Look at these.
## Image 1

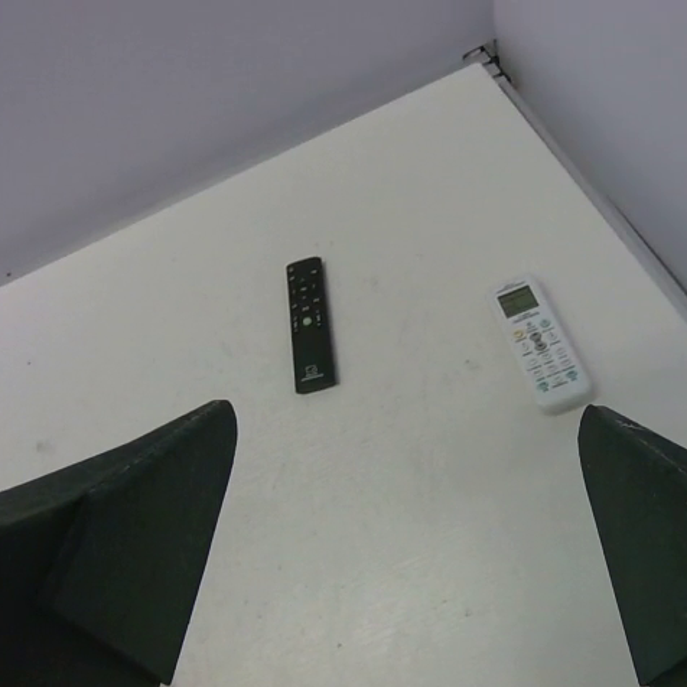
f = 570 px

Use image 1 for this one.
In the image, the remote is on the right.
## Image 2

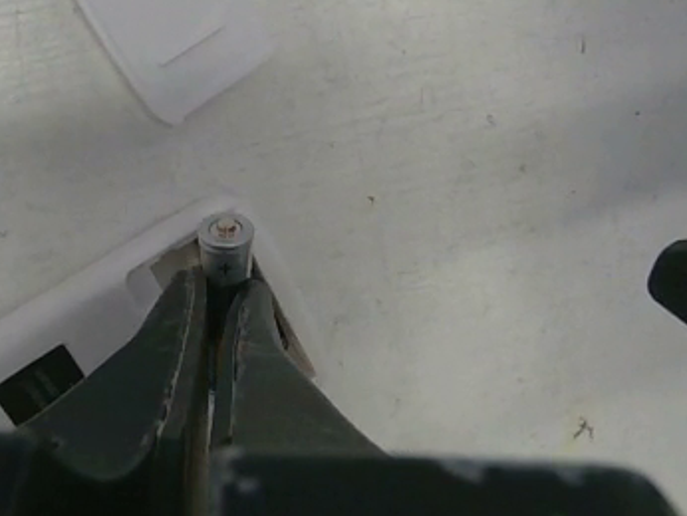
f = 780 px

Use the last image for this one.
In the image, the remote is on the left.
